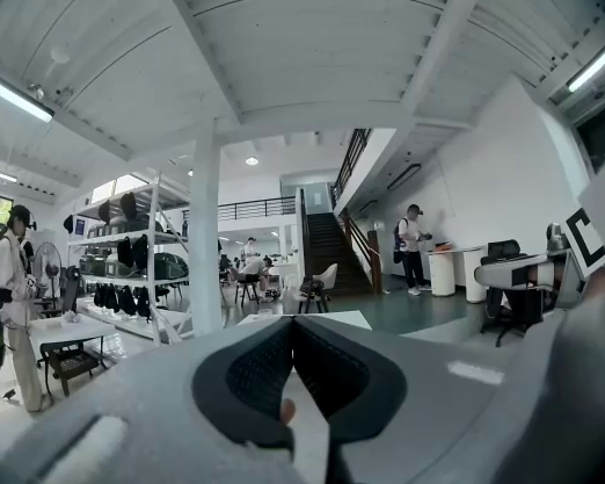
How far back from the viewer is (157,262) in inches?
50.25

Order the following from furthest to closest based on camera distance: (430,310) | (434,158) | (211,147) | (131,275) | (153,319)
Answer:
(434,158), (430,310), (211,147), (131,275), (153,319)

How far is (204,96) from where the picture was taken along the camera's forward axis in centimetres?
132.9

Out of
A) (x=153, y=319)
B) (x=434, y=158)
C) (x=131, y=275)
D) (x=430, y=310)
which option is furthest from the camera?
(x=434, y=158)

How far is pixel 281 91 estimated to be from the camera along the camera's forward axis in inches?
57.05

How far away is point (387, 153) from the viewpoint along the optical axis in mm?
2449

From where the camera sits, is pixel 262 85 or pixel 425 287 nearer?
pixel 262 85

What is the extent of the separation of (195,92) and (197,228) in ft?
4.71

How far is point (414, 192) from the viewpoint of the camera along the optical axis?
3576mm

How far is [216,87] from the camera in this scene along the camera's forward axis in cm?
110.7

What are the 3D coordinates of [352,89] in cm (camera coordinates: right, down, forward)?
(58.0, -162.7, 148.3)

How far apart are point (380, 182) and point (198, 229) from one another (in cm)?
406.0

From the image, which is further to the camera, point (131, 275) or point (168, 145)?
point (168, 145)

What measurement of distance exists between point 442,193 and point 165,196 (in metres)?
4.23

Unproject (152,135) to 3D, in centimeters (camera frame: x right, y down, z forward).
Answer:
(-199.0, -141.1, 160.7)

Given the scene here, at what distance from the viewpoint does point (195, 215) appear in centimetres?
156.3

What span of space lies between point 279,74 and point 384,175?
10.423 feet

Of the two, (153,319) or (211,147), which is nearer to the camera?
(153,319)

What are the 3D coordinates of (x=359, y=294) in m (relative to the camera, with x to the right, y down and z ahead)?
(1.192, 1.085, 3.520)

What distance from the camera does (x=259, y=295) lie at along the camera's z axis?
11.762 feet

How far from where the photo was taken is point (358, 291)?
3686mm

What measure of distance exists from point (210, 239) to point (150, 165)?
5.692 ft

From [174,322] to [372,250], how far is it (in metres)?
3.39
